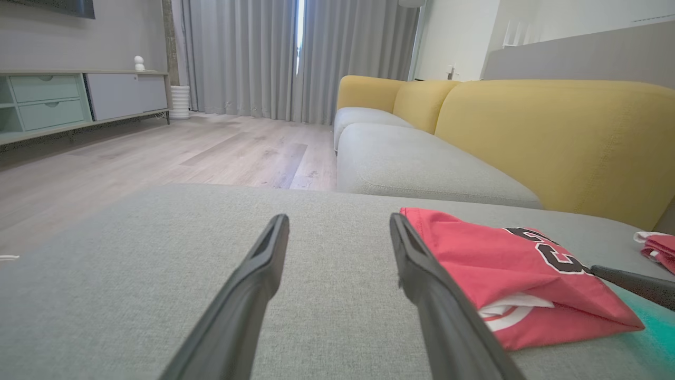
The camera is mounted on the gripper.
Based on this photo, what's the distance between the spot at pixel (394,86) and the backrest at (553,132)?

82.5 inches.

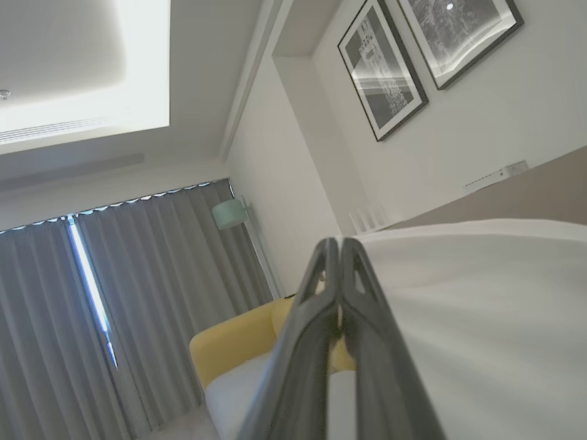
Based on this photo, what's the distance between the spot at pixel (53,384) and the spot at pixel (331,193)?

108.7 inches.

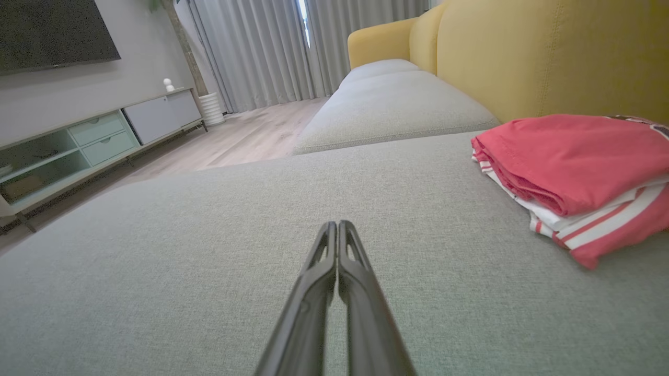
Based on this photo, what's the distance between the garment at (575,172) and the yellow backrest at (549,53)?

17.3 inches.

